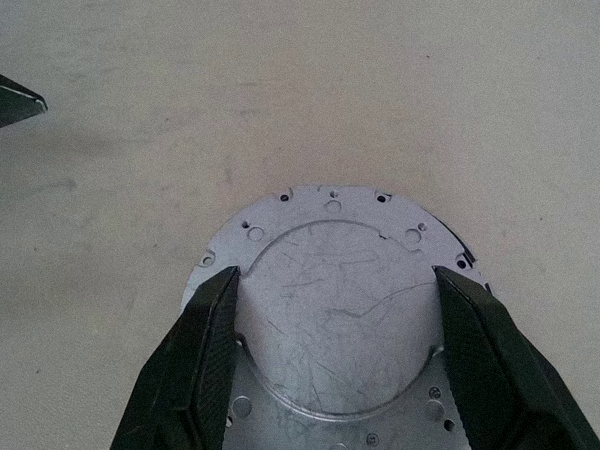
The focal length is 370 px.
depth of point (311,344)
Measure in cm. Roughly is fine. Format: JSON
{"answer_cm": 9}
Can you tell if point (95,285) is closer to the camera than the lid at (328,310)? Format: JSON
{"answer": false}
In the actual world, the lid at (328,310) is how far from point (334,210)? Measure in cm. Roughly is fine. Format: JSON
{"answer_cm": 3}
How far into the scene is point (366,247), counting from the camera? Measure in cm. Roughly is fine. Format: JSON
{"answer_cm": 11}
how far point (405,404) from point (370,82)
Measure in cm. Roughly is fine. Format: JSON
{"answer_cm": 17}
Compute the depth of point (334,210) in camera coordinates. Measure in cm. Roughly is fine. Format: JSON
{"answer_cm": 12}
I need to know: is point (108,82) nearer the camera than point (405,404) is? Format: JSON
{"answer": false}
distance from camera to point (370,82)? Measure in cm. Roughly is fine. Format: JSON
{"answer_cm": 21}
